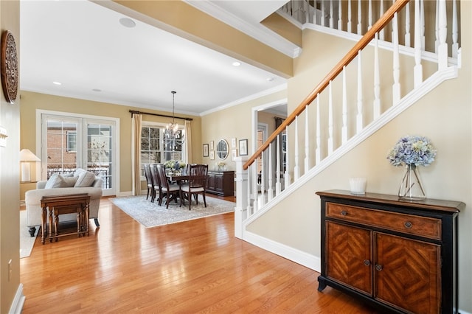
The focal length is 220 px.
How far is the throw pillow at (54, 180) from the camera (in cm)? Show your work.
Edges: (46, 181), (63, 181)
Actual span ≈ 27.0 cm
Span in the image = 63 - 46 = 17 px
Distance = focal length * actual span / span in the image = 220 * 27.0 / 17 = 349.4 cm
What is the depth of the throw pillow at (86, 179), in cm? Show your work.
Edges: (74, 186), (95, 174)
Actual span ≈ 39.6 cm
Span in the image = sqrt((95 - 74)^2 + (186 - 174)^2) = 24 px
Distance = focal length * actual span / span in the image = 220 * 39.6 / 24 = 363.0 cm
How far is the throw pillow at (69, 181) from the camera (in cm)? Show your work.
Edges: (61, 177), (78, 177)
Actual span ≈ 28.7 cm
Span in the image = 78 - 61 = 17 px
Distance = focal length * actual span / span in the image = 220 * 28.7 / 17 = 371.4 cm
